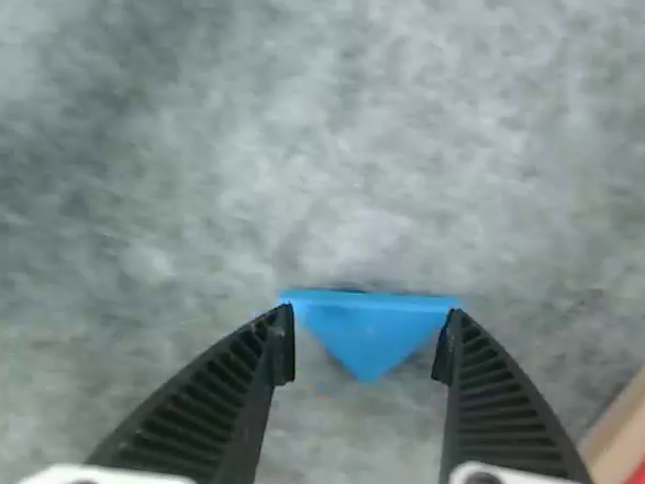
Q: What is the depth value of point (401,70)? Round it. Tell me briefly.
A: Estimated at 13 cm.
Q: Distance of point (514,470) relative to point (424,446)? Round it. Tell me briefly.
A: Looks like 7 cm.
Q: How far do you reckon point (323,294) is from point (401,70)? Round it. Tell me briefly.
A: They're about 6 cm apart.
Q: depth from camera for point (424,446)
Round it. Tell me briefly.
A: Point (424,446) sits about 14 cm away.
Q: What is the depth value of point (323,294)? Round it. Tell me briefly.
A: 13 cm from the camera.
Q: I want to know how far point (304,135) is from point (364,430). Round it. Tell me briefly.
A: Close to 9 cm.
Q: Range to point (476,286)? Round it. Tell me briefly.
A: About 14 cm from the camera.
